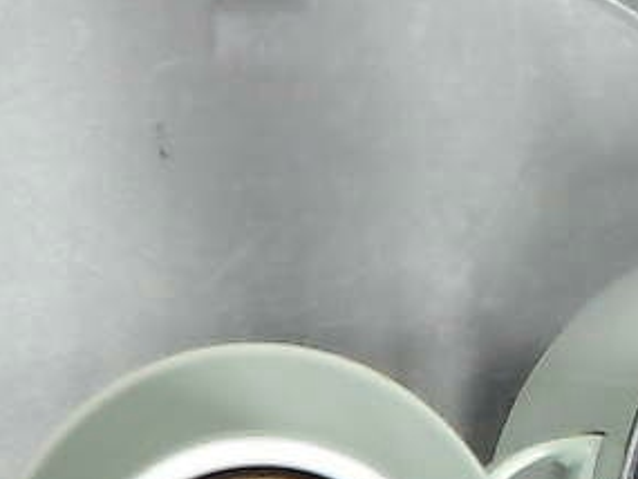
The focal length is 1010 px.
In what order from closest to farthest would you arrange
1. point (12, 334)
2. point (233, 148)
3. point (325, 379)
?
point (325, 379) < point (12, 334) < point (233, 148)

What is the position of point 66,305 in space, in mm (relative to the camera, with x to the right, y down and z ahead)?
(-100, 26, 396)

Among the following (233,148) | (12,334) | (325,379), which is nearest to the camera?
(325,379)

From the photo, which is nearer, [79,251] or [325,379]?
[325,379]

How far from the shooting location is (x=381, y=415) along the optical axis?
12.3 cm

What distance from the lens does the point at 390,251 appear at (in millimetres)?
412

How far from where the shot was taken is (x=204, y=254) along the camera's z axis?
40.6 centimetres

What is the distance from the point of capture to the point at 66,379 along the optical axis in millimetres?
389

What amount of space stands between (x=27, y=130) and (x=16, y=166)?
16 millimetres

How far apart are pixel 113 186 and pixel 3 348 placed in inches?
3.05

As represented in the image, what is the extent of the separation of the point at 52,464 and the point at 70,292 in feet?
0.932

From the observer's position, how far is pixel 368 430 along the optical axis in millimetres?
118

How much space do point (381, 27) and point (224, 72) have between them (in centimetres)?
6.8

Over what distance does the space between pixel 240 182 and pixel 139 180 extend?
0.041 m

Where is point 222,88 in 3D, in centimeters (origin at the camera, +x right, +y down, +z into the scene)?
(-4.0, -6.2, 42.3)

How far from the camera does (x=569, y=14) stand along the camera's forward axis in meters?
0.442

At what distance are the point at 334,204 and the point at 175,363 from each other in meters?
0.295

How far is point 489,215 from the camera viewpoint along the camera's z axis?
42.0cm

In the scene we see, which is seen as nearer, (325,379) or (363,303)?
(325,379)

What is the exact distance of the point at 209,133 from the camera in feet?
1.373

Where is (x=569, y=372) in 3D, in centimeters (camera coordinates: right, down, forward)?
(7.7, 4.1, 31.5)

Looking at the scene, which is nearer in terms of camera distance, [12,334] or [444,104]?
[12,334]

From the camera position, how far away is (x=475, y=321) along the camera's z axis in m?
0.408
